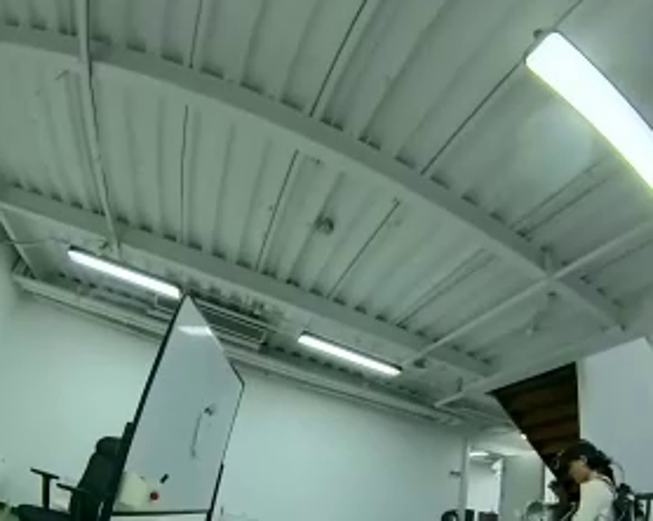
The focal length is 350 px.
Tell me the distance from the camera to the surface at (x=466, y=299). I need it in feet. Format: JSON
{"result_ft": 9.9}
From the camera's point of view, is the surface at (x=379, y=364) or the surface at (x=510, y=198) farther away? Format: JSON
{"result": "surface at (x=379, y=364)"}
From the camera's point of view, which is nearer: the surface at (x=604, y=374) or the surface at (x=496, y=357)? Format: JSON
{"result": "surface at (x=604, y=374)"}
